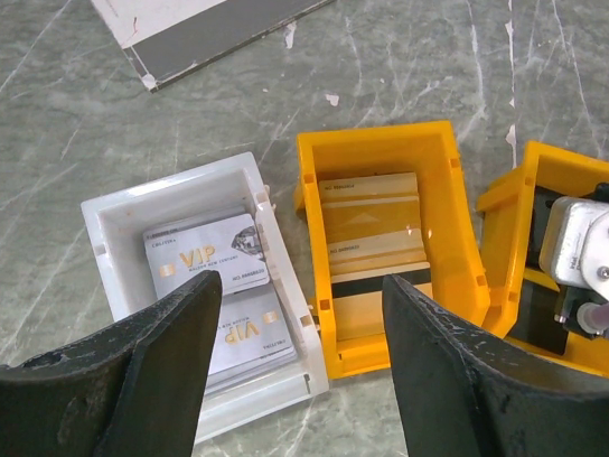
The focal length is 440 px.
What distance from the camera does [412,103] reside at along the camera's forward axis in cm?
41.9

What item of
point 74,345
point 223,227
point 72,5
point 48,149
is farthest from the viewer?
point 72,5

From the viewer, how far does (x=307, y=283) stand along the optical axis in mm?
374

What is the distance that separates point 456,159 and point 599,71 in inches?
10.10

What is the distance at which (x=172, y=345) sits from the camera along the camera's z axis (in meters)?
0.096

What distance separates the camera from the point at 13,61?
384mm

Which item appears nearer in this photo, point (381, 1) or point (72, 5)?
point (72, 5)

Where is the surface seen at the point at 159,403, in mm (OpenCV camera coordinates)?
(-29, 35, 88)

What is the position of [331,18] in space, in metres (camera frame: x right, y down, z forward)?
(0.027, -0.206, 0.427)

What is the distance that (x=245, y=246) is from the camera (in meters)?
0.347

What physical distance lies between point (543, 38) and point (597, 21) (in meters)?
0.069

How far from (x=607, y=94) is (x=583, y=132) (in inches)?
2.14

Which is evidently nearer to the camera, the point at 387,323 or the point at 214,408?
the point at 387,323

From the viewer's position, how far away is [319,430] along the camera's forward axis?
352 mm

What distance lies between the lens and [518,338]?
38.2cm

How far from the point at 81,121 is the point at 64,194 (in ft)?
0.218

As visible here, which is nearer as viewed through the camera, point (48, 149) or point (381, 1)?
point (48, 149)

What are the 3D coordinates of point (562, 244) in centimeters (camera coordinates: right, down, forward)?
(12.5, 0.8, 21.0)

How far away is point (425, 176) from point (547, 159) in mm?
92

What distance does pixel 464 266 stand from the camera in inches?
12.52

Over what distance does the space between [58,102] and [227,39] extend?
0.160m

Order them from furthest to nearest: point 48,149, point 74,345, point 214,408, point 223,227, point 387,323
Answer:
1. point 48,149
2. point 223,227
3. point 214,408
4. point 387,323
5. point 74,345

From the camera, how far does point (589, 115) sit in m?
0.438
